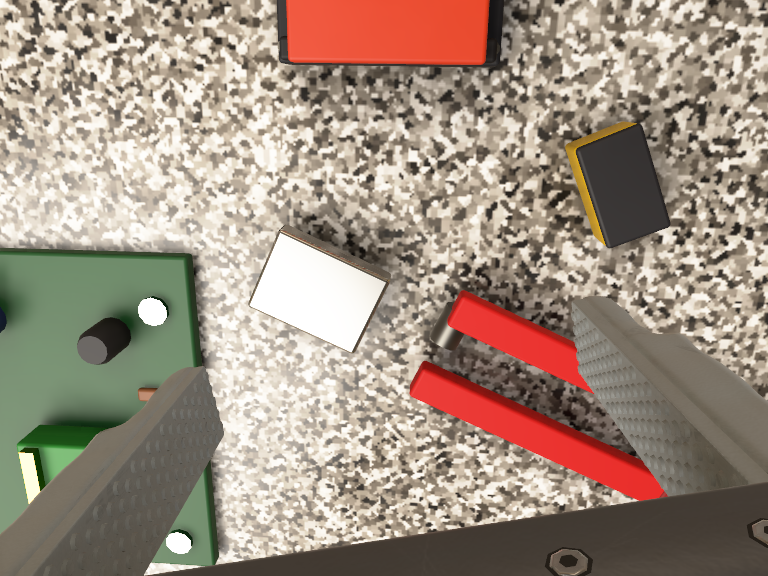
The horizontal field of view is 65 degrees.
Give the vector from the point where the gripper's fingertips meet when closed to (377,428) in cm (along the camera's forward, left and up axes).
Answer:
(16.5, 0.6, -5.6)

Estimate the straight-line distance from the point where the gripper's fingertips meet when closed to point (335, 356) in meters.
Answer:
0.157

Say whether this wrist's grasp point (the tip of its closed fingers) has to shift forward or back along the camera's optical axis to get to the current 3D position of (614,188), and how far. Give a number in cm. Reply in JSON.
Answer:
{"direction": "forward", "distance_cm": 8.9}

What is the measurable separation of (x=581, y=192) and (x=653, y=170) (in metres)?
0.035

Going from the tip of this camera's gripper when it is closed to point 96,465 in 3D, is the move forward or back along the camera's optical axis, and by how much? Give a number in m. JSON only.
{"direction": "back", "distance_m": 0.054}

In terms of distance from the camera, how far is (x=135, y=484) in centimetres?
13.4

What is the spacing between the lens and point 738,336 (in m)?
0.317

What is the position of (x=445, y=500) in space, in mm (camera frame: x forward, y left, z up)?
(361, -37, -127)

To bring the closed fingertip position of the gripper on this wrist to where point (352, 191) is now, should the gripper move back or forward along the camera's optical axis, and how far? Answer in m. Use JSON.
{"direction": "forward", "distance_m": 0.124}

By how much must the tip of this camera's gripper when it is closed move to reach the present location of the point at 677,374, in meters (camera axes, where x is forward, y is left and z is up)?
(-0.065, -0.055, 0.008)

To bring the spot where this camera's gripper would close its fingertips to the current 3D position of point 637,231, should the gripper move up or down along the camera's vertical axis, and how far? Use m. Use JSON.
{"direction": "up", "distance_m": 0.051}

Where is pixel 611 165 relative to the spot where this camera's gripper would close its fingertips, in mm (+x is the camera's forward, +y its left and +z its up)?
(86, -99, 79)

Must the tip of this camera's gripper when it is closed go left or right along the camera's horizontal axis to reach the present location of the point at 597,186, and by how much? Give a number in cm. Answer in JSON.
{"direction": "right", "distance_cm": 9.4}

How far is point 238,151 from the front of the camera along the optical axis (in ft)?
1.005

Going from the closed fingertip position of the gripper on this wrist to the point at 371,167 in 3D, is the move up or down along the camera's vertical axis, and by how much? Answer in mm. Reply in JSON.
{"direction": "up", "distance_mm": 85}

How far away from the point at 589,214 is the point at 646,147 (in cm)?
4.1

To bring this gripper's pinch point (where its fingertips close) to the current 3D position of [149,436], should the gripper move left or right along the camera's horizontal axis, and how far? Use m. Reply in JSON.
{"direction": "left", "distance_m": 0.058}

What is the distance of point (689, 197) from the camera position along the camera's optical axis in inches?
11.70

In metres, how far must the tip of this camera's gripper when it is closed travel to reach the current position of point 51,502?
0.095

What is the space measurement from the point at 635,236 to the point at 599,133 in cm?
5.1
